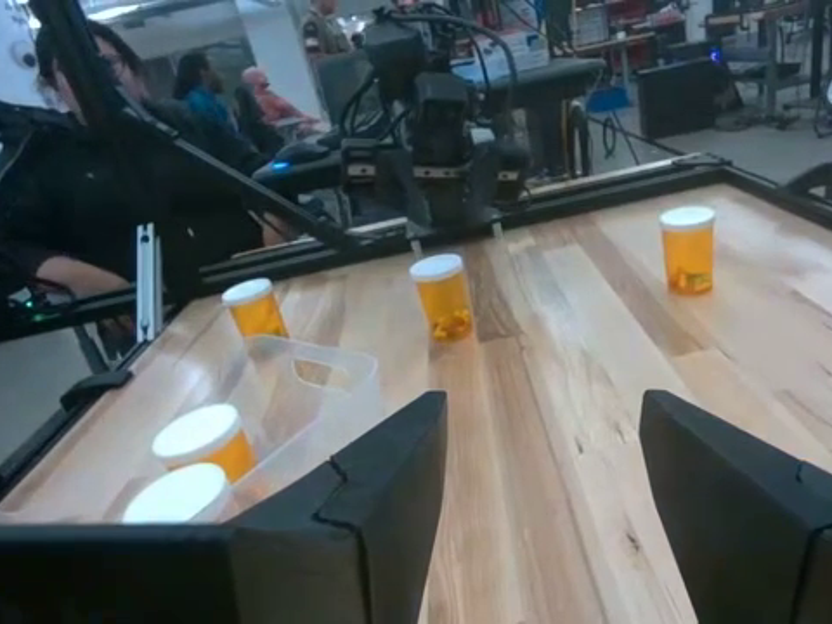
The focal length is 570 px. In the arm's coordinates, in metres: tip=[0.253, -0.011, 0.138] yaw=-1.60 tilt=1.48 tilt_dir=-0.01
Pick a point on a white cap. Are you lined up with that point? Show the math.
White cap: pixel (188, 496)
Going straight down, the gripper lands: below the image
Gap right in the image ≈ -0.165 m
Gap up in the image ≈ 0.100 m
Image right, in the arm's axes = (cos(yaw), sin(yaw)) = (cos(-1.60), sin(-1.60)) = (-0.029, -1.000)
Image up, in the arm's axes = (-sin(yaw), cos(yaw)) = (1.000, -0.029)
Move = gap right × image right + gap up × image up = -0.165 × (-0.029, -1.000) + 0.100 × (1.000, -0.029) = (0.105, 0.162) m
New position = tip + move = (0.253, -0.011) + (0.105, 0.162) = (0.358, 0.151) m
Distance to move = √(0.105² + 0.162²) = 0.193 m
Lined up (within 0.02 m)? 0.193 ≥ 0.02, so no
